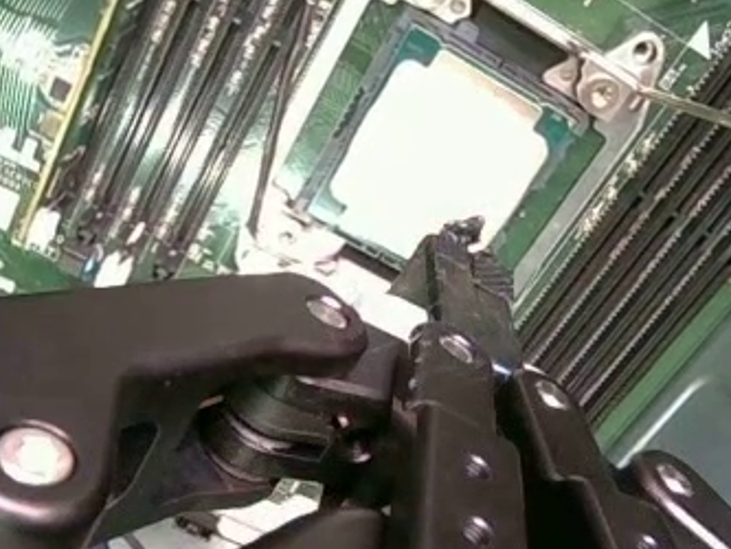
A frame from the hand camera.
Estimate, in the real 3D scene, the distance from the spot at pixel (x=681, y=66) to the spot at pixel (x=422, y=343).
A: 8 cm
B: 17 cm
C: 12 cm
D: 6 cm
C

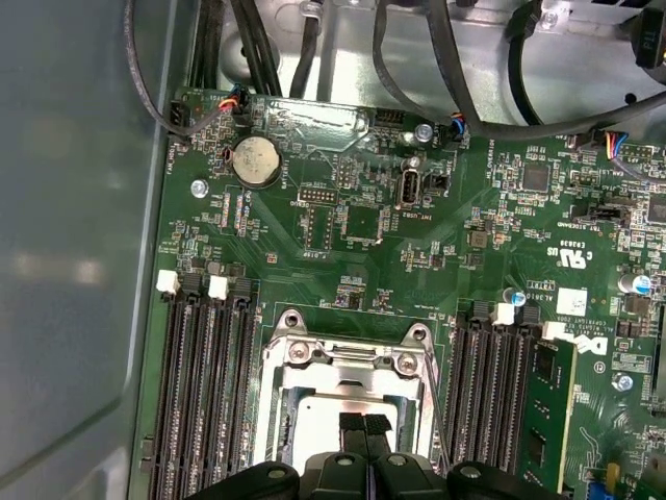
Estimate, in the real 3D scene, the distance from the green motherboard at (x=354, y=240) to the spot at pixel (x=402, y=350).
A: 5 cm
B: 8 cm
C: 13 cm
A

